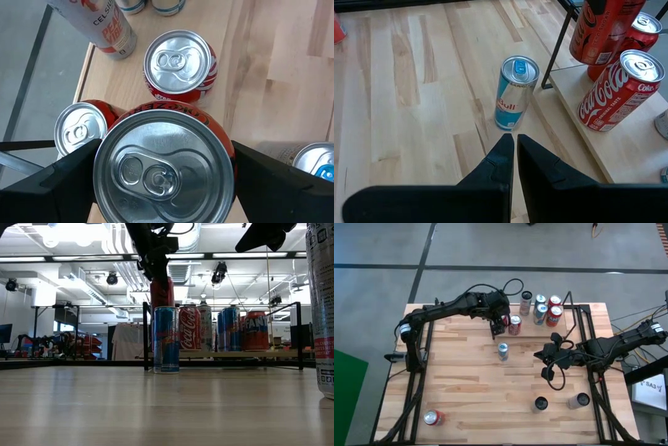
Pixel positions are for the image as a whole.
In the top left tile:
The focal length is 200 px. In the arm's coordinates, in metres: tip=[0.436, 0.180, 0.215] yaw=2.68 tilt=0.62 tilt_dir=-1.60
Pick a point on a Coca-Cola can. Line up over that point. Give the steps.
Coca-Cola can: pixel (180, 64)
Where the gripper would land: (163, 148)
Error right in the picture ≈ 0.006 m
Error up in the picture ≈ 0.068 m
Picture right, in the arm's axes = (cos(yaw), sin(yaw)) = (cos(2.68), sin(2.68)) = (-0.895, 0.445)
Picture up, in the arm's axes = (-sin(yaw), cos(yaw)) = (-0.445, -0.895)
Move = error right × picture right + error up × picture up = 0.006 × (-0.895, 0.445) + 0.068 × (-0.445, -0.895) = (-0.036, -0.058) m
New position = tip + move = (0.436, 0.180) + (-0.036, -0.058) = (0.400, 0.122) m
Length of the move = √((-0.036)² + (-0.058)²) = 0.068 m
Lined up before moving (within 0.02 m)? 0.068 ≥ 0.02, so no
